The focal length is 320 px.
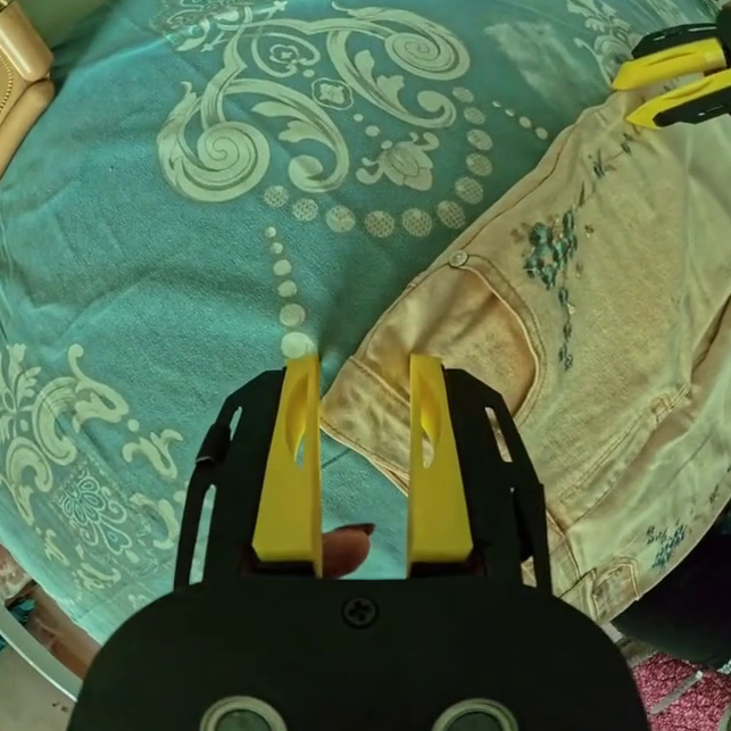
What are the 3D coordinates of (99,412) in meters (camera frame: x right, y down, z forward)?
(-0.217, 0.037, 0.205)

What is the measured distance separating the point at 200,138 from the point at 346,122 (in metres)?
0.107

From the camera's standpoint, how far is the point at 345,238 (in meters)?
0.202

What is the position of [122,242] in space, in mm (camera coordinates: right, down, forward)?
(-181, -93, 188)

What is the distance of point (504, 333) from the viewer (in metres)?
0.204

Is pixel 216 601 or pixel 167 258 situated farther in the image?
pixel 167 258

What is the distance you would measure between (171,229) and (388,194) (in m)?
0.154

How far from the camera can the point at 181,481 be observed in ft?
0.713

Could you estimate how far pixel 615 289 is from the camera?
0.210m

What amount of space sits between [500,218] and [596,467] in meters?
0.222

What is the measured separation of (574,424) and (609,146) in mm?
248

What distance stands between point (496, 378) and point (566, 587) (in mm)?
262

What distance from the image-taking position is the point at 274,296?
0.204 m

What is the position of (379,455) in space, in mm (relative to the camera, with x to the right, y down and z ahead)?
(10, 62, 218)

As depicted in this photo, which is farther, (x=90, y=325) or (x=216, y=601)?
(x=90, y=325)

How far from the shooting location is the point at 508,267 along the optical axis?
0.204 meters

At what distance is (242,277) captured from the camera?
7.89 inches

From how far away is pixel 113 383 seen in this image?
0.667 feet

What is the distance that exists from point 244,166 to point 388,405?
0.192 m

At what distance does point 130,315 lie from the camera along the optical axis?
197mm
